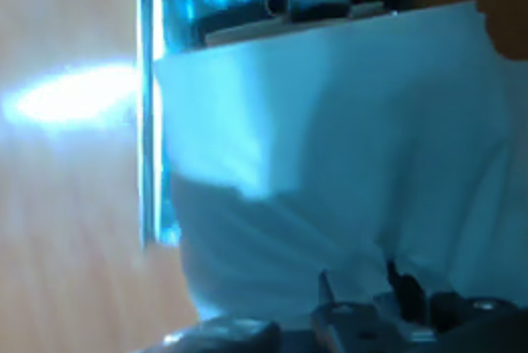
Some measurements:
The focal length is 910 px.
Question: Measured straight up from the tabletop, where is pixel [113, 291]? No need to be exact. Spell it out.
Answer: zero inches

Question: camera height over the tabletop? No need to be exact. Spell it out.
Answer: thirteen inches

